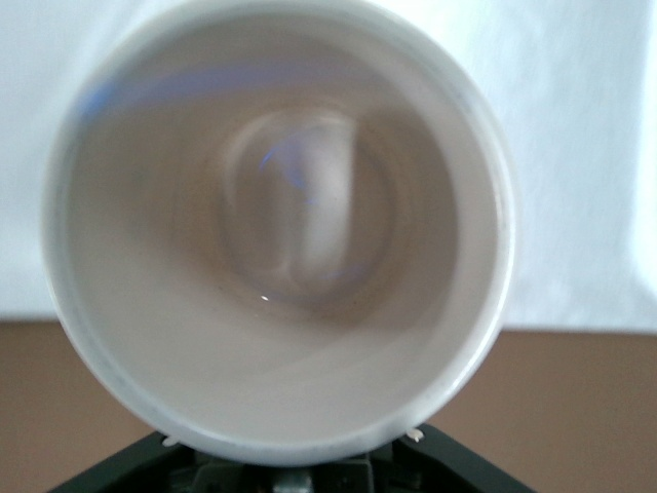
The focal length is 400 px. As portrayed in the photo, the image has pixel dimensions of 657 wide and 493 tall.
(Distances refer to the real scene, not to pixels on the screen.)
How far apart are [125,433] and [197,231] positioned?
0.141m

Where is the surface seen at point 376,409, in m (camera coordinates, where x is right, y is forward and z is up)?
(0.010, 0.090, -0.037)

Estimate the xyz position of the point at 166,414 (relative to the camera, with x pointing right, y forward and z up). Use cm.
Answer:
(-3.1, 7.5, -3.2)

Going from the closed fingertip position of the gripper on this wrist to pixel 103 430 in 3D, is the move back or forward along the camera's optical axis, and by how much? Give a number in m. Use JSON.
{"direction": "forward", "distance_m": 0.042}

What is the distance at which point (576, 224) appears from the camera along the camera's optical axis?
24.2cm

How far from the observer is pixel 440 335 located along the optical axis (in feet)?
0.378

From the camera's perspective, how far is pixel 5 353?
0.197 meters

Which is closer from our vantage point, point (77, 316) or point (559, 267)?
point (77, 316)

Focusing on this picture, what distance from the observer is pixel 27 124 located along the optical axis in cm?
19.3

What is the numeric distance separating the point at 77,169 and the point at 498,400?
249mm

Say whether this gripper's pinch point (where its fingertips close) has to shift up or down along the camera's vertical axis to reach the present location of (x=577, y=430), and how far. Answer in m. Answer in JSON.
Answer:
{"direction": "down", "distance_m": 0.059}

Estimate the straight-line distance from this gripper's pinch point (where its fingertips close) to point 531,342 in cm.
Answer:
15.6

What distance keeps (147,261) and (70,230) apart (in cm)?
2.4

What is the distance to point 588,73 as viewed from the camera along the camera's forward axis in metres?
0.244

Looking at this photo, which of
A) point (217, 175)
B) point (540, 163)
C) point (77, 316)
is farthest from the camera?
point (540, 163)

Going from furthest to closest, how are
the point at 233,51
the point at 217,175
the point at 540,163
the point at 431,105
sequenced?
the point at 540,163 > the point at 217,175 > the point at 431,105 > the point at 233,51

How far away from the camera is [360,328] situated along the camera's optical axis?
0.133 m

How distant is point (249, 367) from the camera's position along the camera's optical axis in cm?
10.1

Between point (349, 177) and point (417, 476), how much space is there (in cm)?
10.2

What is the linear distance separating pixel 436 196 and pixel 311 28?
7.4 centimetres

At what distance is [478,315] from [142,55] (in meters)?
0.154

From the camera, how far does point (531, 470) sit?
9.85 inches

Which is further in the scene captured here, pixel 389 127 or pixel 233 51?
pixel 389 127

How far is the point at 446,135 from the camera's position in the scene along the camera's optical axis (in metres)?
0.127

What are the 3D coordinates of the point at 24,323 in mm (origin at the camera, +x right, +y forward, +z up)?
(-153, 197, -37)

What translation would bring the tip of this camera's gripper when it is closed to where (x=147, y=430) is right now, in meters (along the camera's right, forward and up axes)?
(-0.086, 0.044, -0.037)

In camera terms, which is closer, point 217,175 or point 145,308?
point 145,308
